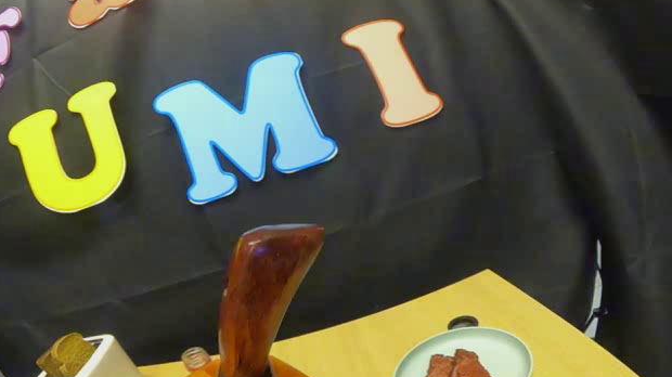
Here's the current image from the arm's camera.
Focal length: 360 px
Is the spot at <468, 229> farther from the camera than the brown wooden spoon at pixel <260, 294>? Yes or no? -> Yes
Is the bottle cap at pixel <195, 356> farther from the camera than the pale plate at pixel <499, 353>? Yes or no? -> No
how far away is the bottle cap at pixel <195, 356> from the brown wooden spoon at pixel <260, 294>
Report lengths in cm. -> 30.0 cm
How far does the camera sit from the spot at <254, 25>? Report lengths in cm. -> 72.2 cm
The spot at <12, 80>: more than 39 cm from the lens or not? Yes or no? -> Yes
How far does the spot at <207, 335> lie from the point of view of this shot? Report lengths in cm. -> 73.9 cm
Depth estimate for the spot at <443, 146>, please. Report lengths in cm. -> 78.7 cm
